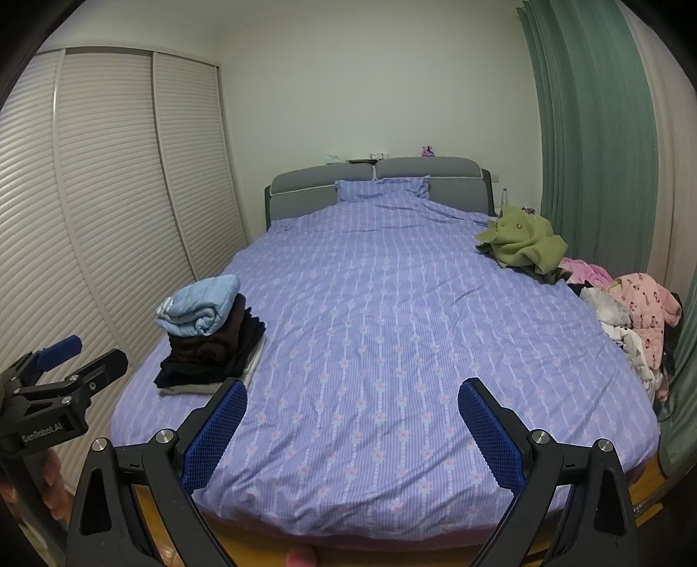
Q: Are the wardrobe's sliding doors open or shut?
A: The wardrobe's sliding doors are shut.
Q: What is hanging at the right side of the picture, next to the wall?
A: A green curtain is hanging there.
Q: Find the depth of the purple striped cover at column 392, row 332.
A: 783 millimeters
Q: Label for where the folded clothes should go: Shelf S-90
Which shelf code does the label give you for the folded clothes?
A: The label gives shelf S-90.
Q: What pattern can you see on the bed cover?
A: The bed cover has stripes with small pink flowers.
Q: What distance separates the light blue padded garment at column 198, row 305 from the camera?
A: 592 millimeters
